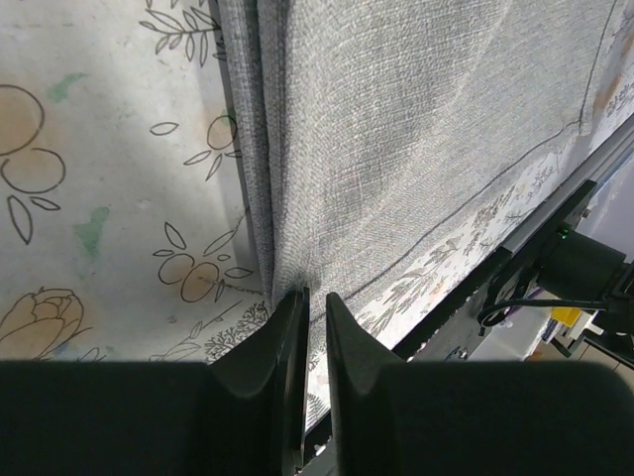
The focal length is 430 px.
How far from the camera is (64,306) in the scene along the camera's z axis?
0.302 ft

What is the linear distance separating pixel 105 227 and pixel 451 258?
0.21 m

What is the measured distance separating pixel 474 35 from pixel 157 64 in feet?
0.37

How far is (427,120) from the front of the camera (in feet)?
0.49

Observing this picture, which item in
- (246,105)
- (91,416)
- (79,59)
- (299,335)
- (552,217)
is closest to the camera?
(91,416)

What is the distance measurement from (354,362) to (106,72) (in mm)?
70

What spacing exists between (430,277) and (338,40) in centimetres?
16.8

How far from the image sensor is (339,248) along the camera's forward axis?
0.504 feet

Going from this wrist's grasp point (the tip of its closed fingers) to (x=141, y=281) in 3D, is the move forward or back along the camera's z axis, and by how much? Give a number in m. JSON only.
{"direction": "back", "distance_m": 0.046}

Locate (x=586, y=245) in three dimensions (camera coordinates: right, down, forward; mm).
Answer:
(245, 7, 382)

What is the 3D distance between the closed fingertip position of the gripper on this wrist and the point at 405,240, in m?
0.07

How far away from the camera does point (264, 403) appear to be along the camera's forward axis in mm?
61

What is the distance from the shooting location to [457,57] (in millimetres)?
145

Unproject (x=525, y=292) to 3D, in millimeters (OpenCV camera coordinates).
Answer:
(200, 52, 405)

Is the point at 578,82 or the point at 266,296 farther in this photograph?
the point at 578,82

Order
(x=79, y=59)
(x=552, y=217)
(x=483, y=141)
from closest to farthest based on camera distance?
(x=79, y=59), (x=483, y=141), (x=552, y=217)

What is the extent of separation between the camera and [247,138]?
0.344ft

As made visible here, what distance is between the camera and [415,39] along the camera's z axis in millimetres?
128

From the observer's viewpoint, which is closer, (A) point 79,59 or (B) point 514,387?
(B) point 514,387

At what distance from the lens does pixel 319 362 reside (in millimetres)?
195

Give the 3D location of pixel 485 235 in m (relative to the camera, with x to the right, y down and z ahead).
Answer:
(0.114, -0.002, 0.285)

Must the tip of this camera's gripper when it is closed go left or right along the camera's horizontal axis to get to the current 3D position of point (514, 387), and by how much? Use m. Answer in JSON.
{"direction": "right", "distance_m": 0.016}

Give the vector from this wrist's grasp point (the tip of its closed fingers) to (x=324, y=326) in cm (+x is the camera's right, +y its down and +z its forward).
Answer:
(0.4, 1.7, 3.2)

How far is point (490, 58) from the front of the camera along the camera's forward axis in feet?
0.57

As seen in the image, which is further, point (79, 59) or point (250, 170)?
point (250, 170)

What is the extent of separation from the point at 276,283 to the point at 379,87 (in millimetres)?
67
